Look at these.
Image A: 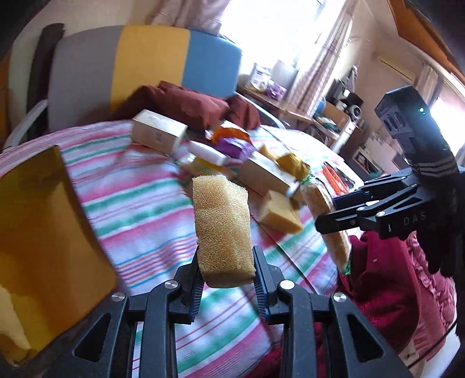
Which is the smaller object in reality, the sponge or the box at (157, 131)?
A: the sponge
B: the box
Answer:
A
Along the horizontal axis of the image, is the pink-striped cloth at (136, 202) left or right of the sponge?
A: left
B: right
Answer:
A
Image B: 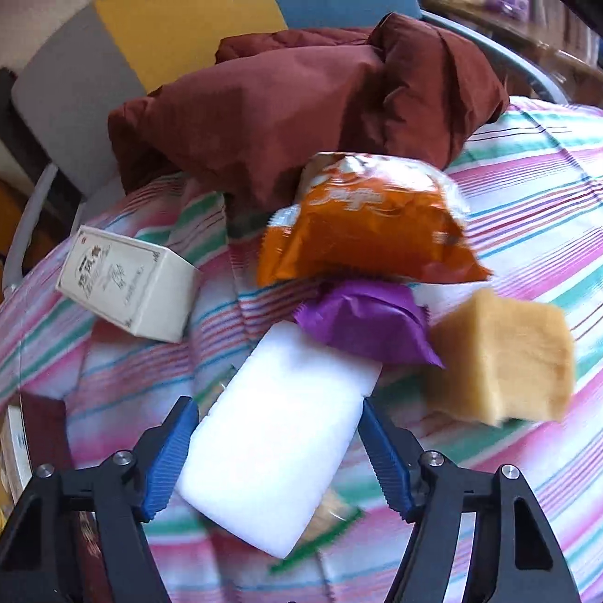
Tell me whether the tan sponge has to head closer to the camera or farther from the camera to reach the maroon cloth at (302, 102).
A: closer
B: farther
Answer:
B
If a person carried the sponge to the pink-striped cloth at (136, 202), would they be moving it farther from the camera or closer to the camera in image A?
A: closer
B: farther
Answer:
B
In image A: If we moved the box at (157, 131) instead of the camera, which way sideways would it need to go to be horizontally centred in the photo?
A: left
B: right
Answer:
B
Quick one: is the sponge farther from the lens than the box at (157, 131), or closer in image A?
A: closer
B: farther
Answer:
A
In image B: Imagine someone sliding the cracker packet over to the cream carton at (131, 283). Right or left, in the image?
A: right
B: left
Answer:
B
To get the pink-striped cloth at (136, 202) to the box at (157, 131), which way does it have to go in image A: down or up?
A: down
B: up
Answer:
B
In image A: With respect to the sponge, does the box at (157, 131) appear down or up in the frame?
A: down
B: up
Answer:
B
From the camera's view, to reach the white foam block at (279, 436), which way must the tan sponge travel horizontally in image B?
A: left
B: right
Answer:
A
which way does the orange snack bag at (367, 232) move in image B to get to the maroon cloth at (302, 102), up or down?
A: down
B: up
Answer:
B
